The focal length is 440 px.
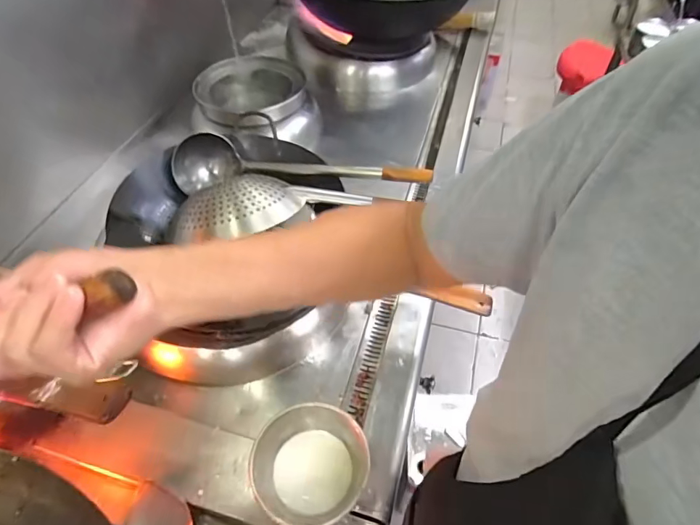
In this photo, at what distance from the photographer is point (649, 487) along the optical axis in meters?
0.199

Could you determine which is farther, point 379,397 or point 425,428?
point 425,428

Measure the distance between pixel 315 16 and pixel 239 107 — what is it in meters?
0.457

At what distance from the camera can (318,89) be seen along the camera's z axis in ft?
4.710

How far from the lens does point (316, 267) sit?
37.5 cm

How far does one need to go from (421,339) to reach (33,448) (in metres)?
0.672

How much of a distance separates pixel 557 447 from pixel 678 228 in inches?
5.39

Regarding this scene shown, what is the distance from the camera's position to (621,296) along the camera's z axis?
0.734 ft

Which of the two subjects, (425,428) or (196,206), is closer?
(196,206)

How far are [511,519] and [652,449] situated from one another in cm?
11.1

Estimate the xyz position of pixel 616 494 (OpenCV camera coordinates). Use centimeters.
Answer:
(12.9, 11.2, 21.5)

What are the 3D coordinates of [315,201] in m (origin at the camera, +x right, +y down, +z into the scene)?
(-0.064, -0.113, 0.829)

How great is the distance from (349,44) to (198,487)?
1.295m

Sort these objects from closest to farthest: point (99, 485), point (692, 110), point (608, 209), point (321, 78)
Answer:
point (692, 110) → point (608, 209) → point (99, 485) → point (321, 78)

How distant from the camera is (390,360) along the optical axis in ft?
2.720

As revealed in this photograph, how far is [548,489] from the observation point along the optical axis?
25.0 centimetres

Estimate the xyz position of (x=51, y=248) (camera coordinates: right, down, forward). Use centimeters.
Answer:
(-67.9, -3.2, 101.4)

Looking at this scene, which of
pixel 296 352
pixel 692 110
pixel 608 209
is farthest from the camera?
pixel 296 352

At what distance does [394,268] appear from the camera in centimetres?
41.7

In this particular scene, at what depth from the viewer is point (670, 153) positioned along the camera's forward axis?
201 millimetres

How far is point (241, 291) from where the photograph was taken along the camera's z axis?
345 mm

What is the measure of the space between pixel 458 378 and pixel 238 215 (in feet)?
3.657
